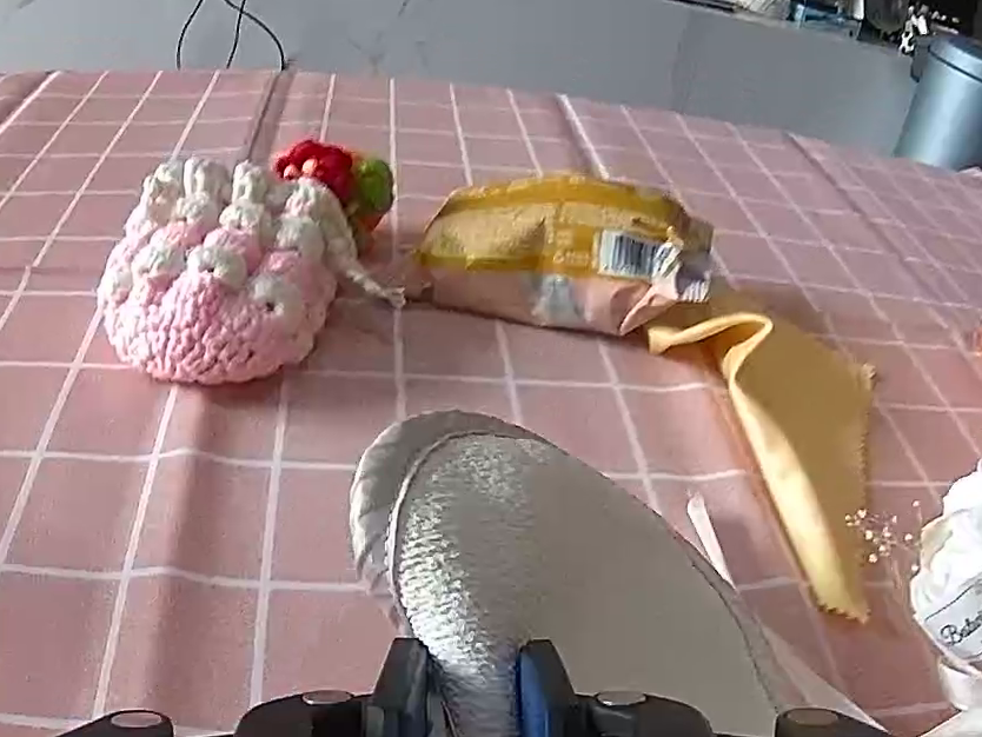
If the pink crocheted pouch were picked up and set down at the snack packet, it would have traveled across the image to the right.
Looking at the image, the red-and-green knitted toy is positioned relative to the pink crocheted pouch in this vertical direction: up.
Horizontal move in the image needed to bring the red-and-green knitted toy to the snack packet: right.
